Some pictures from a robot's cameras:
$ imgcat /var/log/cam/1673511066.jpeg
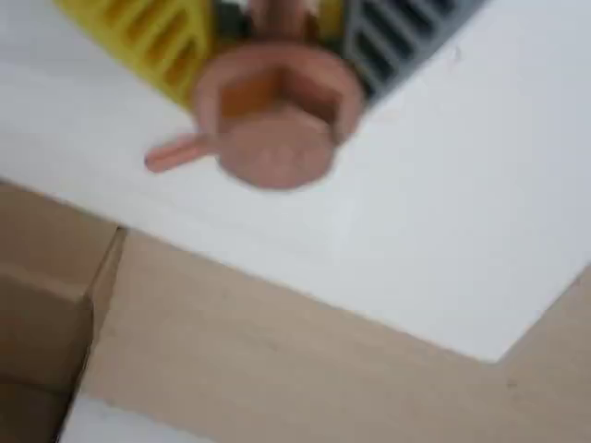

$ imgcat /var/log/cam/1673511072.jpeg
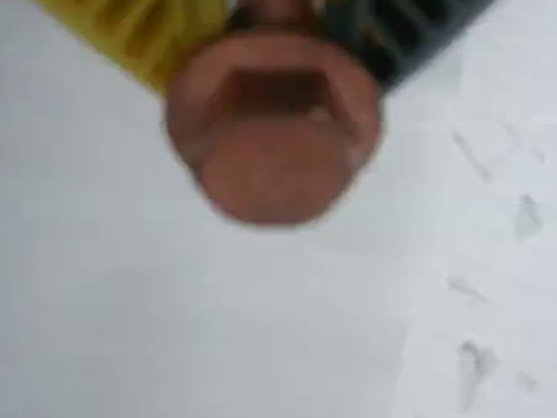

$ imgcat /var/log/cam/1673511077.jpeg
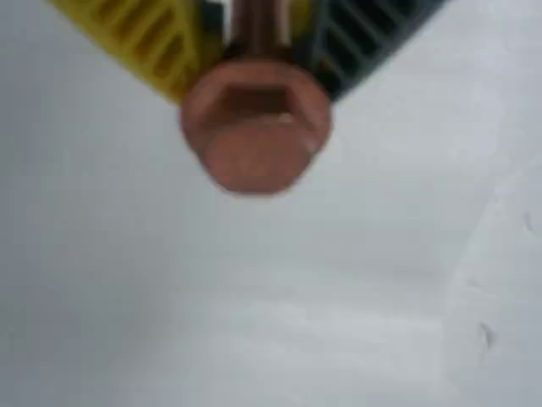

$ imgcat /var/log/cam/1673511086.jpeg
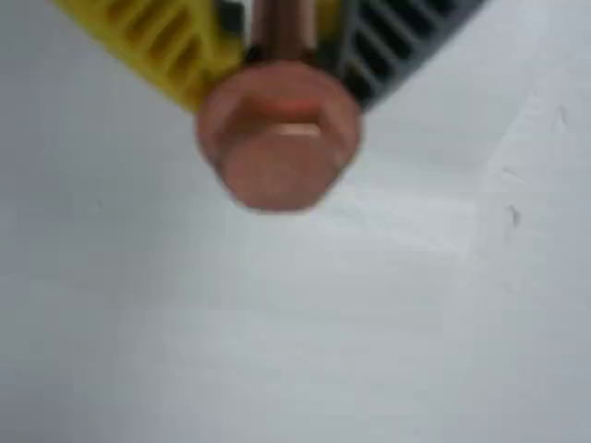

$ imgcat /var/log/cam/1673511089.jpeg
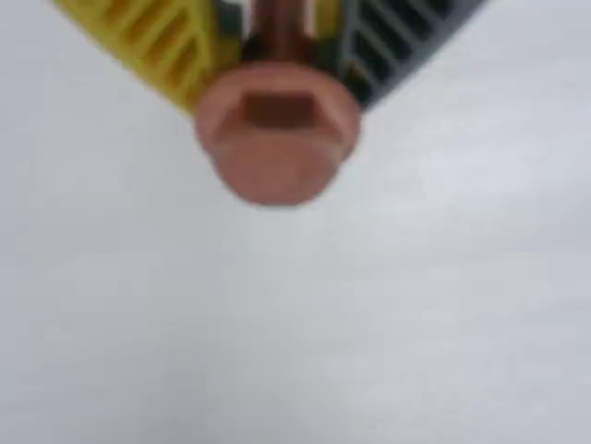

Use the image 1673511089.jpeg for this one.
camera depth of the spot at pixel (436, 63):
28.1 centimetres
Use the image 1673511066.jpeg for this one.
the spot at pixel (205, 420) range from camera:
27.9 centimetres
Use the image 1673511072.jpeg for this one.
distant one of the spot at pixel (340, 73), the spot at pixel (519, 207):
the spot at pixel (519, 207)
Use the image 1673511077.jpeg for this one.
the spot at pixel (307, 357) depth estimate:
20.9 centimetres
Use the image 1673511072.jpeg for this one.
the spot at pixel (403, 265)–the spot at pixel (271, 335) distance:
6.1 centimetres
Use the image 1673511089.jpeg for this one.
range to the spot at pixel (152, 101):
29.5 centimetres
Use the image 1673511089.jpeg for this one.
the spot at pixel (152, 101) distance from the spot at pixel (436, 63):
19.5 centimetres
